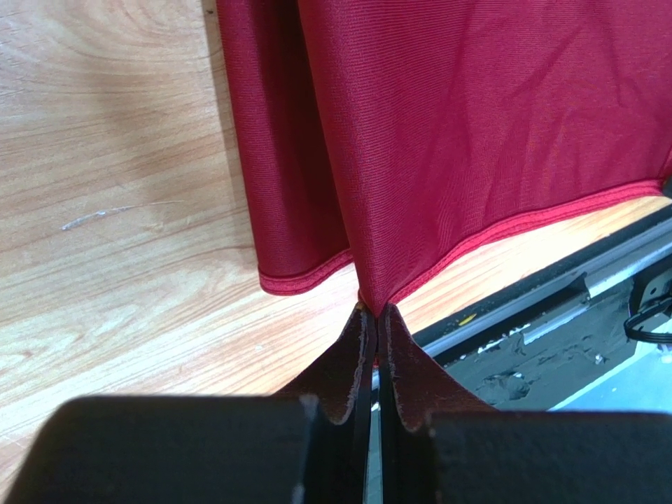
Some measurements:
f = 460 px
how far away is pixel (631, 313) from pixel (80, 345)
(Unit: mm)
Approx. 344 mm.
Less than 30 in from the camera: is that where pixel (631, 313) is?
Yes.
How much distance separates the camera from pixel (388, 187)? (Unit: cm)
Approx. 16.2 cm.
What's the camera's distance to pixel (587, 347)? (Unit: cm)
Approx. 31.7 cm.
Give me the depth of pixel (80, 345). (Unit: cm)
Approx. 16.4 cm.
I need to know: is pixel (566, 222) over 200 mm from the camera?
Yes.
